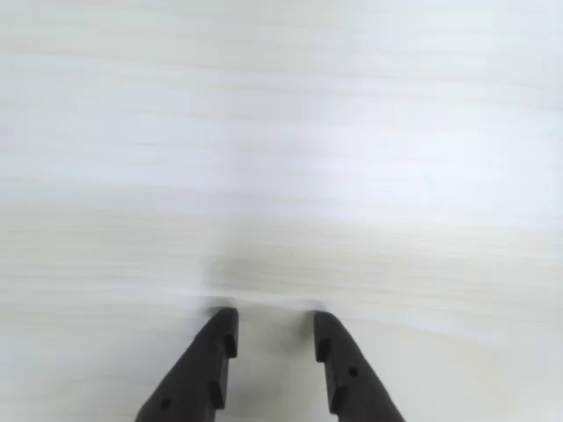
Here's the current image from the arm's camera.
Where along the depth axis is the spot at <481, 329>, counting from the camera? roughly 12.1 centimeters
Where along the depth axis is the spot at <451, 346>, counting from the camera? roughly 12.1 centimeters
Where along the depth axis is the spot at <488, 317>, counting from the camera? roughly 12.0 centimeters
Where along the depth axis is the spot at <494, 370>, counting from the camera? roughly 12.1 centimeters
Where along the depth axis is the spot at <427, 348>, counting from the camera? roughly 11.9 centimeters
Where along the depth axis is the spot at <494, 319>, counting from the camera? roughly 12.0 centimeters
